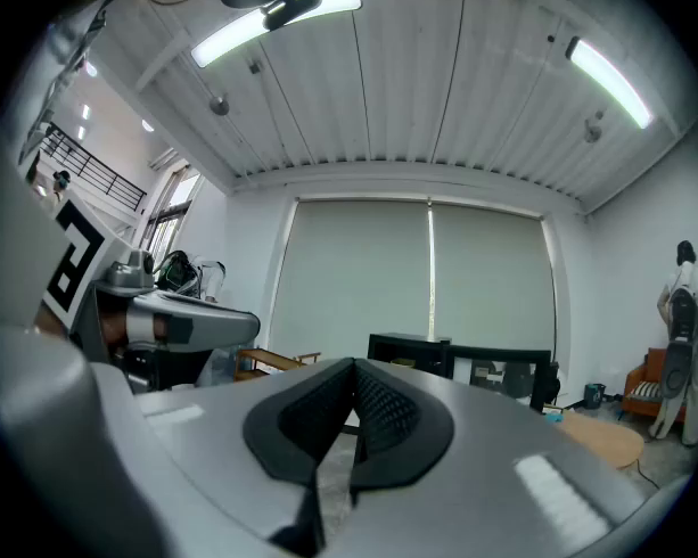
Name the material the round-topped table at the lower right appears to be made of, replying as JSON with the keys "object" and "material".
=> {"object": "round-topped table", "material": "wood"}
Is the camera more than 2 m away from the spot located at <411, 352>? Write 1 for yes and 0 for no.
=> 0
Give an estimate of the distance between the point at <457, 301> and the spot located at <411, 352>. A rough figure will do.
=> 1.1 m.
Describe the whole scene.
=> This is a wide fisheye view of a bright, white-walled room with a ribbed ceiling and long lights, with dark gripper fingers in the foreground. Large pale blinds cover the far wall, with dark furniture in front of them. A robot arm and a black-and-white marker are on the left, and on the right someone stands near an orange-brown chair.
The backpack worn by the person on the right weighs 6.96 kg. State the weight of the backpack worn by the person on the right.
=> 6.96 kg
What's the depth to the point at <322, 342>? A rough figure will do.
=> 1.8 m.
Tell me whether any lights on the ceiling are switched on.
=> Yes, the long ceiling lights are on.
